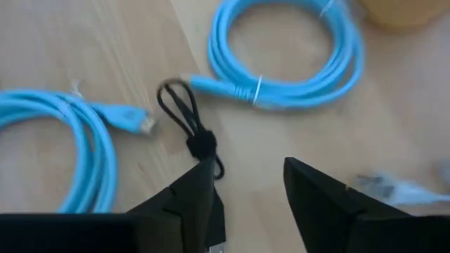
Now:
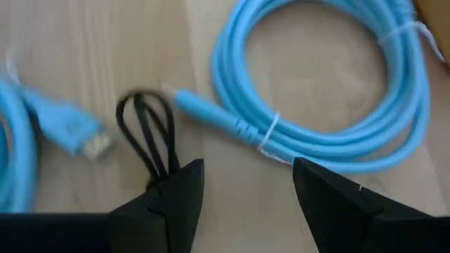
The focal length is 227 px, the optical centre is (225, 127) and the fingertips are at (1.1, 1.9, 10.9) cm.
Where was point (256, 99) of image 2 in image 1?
[245, 71]
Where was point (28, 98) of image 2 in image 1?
[95, 107]
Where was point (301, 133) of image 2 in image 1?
[280, 86]
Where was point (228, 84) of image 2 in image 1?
[222, 65]
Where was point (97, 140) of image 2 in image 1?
[147, 120]
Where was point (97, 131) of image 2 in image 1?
[145, 115]
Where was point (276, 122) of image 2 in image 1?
[260, 83]
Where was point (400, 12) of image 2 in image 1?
out of view
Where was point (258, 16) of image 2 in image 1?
[233, 16]
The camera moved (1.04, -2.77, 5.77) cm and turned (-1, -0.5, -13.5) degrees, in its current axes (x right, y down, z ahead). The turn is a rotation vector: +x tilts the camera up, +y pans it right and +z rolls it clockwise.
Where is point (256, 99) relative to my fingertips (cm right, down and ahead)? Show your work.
Match in image 1: (245, 71)
Lens distortion: small
Without the rotation = (245, 71) rotated by (1, 0.5, 13.5) degrees = (260, 73)
Disparity in y = 73 − 99 = -26 px
Pixels from centre = 73 − 127 = -54 px
Depth = (focal length × move down − pixels from centre × move ahead) ÷ disparity = (227 × (-2.77) − (-54) × 5.77) ÷ (-26) = (-628.79 − (-311.58)) ÷ (-26) = -317.21 ÷ (-26) = 12.2 cm
Right of the camera = (x − centre x) × depth ÷ focal length = (256 − 225) × 12.2 ÷ 227 = 1.7 cm
Down from the camera = (y − centre y) × depth ÷ focal length = (99 − 127) × 12.2 ÷ 227 = -1.5 cm
Offset = (right, down, depth) − fingertips = (1.7, -1.5, 12.2) − (1.1, 1.9, 10.9) = (0.6, -3.4, 1.3) cm
Between the fingers? no
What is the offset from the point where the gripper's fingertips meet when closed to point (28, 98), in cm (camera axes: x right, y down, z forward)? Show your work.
Match in image 1: (95, 107)
Lens distortion: small
Without the rotation = (95, 107) rotated by (1, 0.5, 13.5) degrees = (106, 74)
Disparity in x = 106 − 28 = 78 px
Pixels from centre = 106 − 225 = -119 px
Depth = (focal length × move right − pixels from centre × move ahead) ÷ disparity = (227 × 1.04 − (-119) × 5.77) ÷ 78 = (236.08 − (-686.63)) ÷ 78 = 922.71 ÷ 78 = 11.8 cm
Right of the camera ≈ -10.4 cm
Down from the camera ≈ -1.5 cm
Offset = (right, down, depth) − fingertips = (-10.4, -1.5, 11.8) − (1.1, 1.9, 10.9) = (-11.5, -3.4, 0.9) cm
Between the fingers? no
